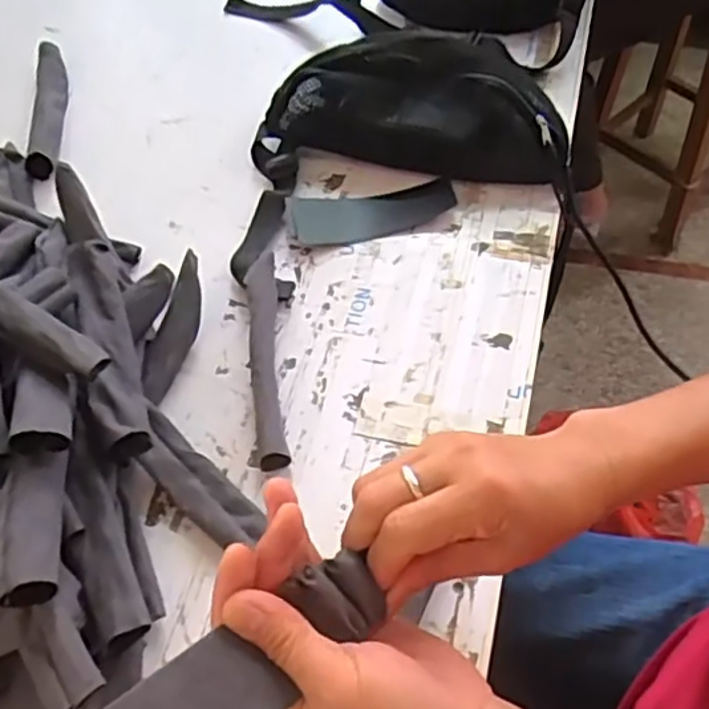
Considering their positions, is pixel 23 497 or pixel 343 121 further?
pixel 343 121

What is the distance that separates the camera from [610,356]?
146.8 cm

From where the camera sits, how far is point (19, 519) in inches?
17.99

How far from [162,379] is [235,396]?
0.059 meters

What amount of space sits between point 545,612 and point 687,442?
23.6 centimetres

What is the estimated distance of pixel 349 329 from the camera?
628 millimetres

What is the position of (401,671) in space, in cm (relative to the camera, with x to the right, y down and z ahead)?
(2.0, 13.1, 30.7)

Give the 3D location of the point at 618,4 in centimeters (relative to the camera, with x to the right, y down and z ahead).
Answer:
(33.4, -44.3, 92.7)

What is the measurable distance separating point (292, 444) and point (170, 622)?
0.492 ft

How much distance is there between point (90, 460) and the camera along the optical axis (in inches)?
21.17

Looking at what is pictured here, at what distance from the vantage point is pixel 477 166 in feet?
2.257

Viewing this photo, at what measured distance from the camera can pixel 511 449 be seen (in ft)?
1.135

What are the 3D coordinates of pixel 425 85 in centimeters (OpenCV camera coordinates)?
(6.7, -24.9, 69.1)

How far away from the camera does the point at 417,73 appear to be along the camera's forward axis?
69.5 cm

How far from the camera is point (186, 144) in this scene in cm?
77.3

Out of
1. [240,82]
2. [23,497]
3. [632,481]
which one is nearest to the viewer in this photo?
[632,481]

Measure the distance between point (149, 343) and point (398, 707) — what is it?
1.340ft

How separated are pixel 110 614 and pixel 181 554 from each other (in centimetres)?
7.0

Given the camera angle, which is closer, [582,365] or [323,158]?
[323,158]

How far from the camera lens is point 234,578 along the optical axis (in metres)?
0.317

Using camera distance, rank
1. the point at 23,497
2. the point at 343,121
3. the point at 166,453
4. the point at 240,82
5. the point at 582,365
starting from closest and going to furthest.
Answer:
the point at 23,497
the point at 166,453
the point at 343,121
the point at 240,82
the point at 582,365

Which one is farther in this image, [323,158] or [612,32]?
[612,32]

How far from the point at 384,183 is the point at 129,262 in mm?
244
